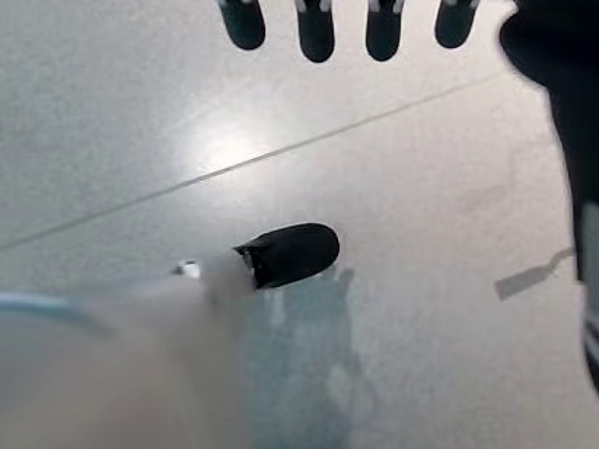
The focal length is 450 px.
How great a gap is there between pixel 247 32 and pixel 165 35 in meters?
0.478

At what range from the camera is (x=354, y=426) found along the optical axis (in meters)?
0.598

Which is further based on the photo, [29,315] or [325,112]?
[325,112]

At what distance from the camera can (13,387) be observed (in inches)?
6.80

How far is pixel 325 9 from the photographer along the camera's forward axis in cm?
16.4

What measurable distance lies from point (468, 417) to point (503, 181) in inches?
13.32

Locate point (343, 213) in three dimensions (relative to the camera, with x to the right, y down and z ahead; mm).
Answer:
(61, -15, 633)

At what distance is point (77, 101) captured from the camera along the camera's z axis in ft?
1.985

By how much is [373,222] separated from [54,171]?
15.73 inches

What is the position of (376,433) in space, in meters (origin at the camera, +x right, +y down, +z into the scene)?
(0.102, 0.276, 0.597)

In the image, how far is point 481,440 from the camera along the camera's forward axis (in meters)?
0.595

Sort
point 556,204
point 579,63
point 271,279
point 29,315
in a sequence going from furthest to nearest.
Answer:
point 556,204 > point 271,279 > point 29,315 > point 579,63

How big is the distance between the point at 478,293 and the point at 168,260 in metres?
0.417

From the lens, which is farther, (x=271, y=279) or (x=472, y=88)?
(x=472, y=88)

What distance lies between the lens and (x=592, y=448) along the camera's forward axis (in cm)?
59.2

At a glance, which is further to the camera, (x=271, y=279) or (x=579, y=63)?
(x=271, y=279)

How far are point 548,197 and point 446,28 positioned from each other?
52.9 centimetres

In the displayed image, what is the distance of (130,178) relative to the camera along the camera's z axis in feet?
1.966

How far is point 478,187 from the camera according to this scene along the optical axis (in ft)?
2.090

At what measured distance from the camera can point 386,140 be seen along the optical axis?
648 millimetres

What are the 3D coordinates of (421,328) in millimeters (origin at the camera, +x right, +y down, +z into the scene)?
(169, 145, 613)

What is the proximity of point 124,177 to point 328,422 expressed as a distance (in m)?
0.404

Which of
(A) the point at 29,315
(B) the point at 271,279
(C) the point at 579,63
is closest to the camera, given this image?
(C) the point at 579,63
